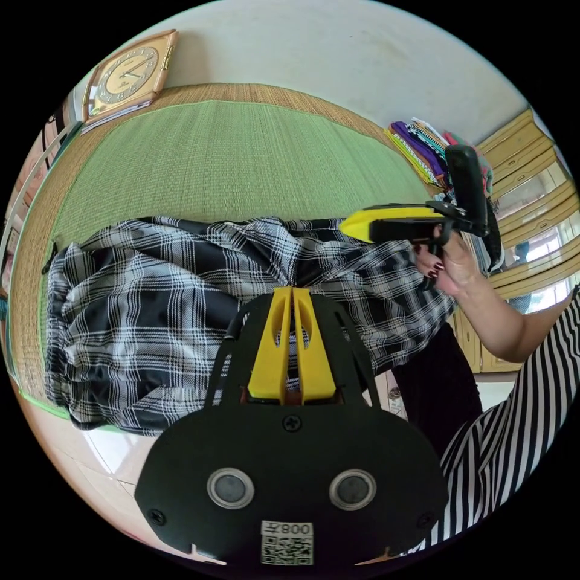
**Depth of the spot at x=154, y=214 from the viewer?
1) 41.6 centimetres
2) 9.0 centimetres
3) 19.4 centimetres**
3

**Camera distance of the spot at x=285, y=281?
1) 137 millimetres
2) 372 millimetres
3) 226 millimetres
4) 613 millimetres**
3

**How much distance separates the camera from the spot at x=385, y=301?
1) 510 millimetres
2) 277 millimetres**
2

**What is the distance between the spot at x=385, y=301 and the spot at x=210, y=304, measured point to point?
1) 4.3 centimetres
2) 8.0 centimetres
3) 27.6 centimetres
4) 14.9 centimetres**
3

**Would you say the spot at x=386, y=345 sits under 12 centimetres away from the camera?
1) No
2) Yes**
1

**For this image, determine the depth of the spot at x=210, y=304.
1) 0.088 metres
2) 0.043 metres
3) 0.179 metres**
3

